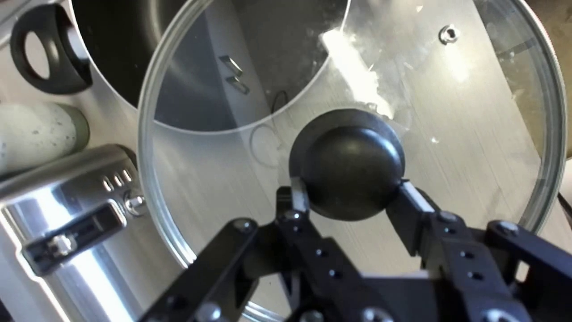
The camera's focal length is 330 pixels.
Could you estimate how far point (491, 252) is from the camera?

Relative to the camera, point (491, 252) sits at a depth of 115 mm.

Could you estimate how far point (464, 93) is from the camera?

Relative to the camera, point (464, 93) sits at a depth of 343 mm.

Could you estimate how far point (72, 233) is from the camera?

Relative to the camera, point (72, 233) sits at a depth of 339 mm.

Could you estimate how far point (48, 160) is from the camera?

Relative to the camera, point (48, 160) sits at a depth of 378 mm.

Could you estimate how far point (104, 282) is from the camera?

Relative to the camera, point (104, 282) sits at a depth of 356 mm.

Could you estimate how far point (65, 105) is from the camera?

Relative to the camera, point (65, 105) sits at a depth of 416 mm.

